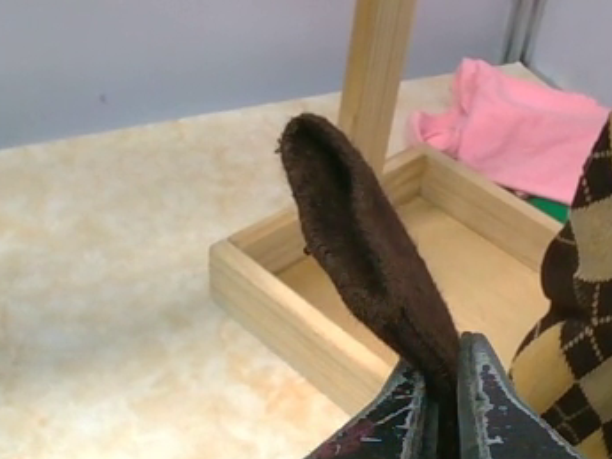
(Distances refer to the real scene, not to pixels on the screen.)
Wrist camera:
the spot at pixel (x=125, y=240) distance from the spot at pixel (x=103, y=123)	22.4 cm
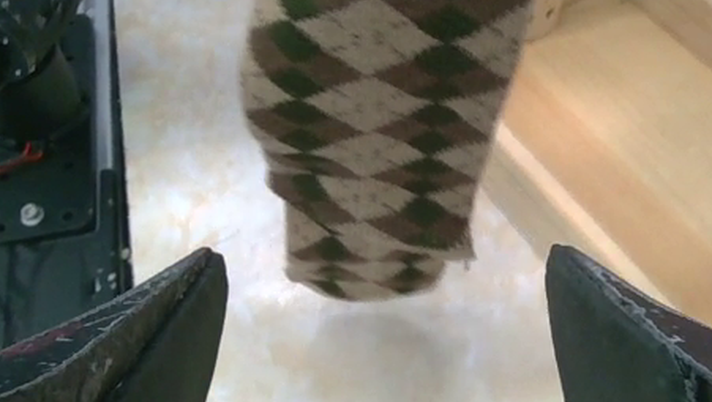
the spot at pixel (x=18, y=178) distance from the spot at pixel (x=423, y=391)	29.4 cm
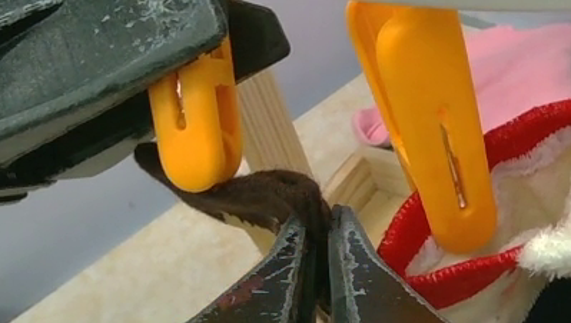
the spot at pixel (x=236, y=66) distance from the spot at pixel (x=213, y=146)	2.5 cm
